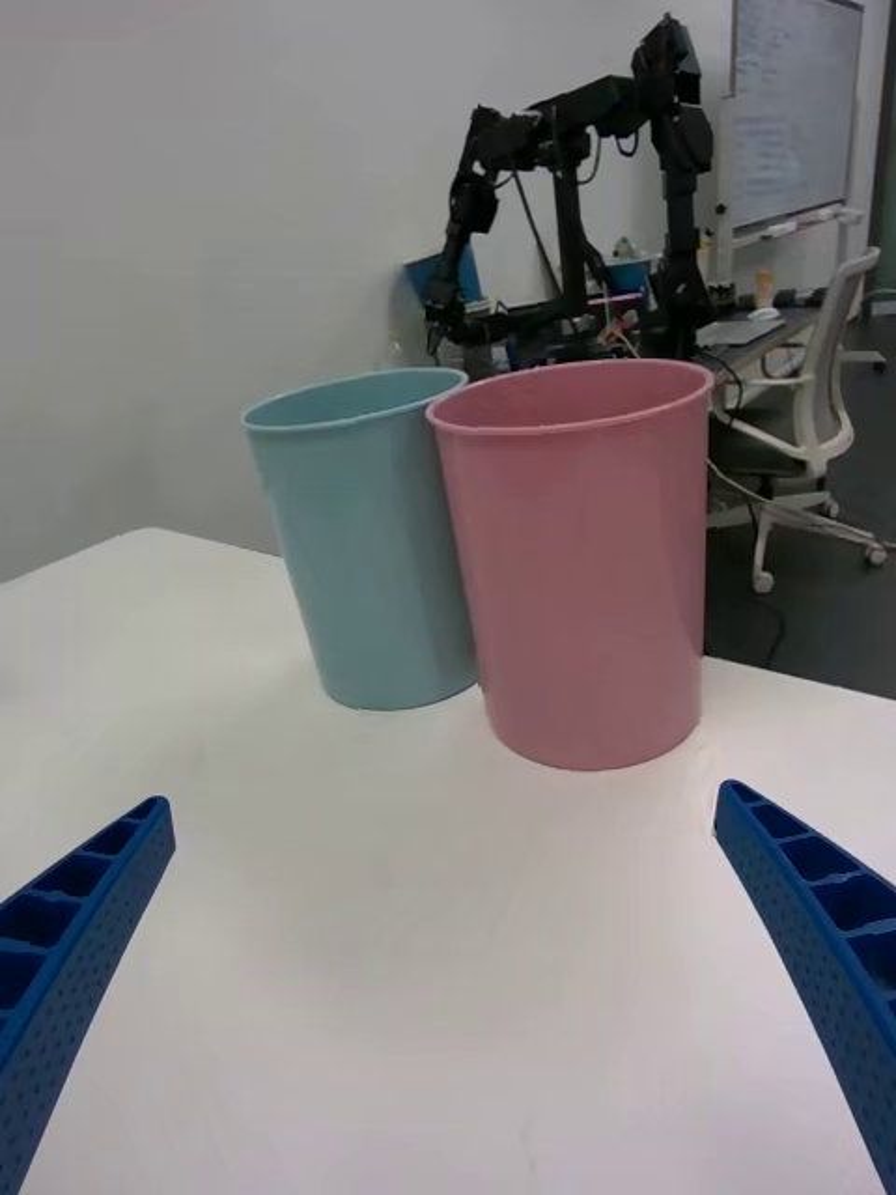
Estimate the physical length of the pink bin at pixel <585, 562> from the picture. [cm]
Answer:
26.7
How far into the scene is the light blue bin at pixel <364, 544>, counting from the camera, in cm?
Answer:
48.7
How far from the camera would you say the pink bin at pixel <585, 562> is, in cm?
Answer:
39.1
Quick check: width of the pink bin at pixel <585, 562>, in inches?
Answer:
5.6
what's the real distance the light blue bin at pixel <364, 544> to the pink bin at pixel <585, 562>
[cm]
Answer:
16.0
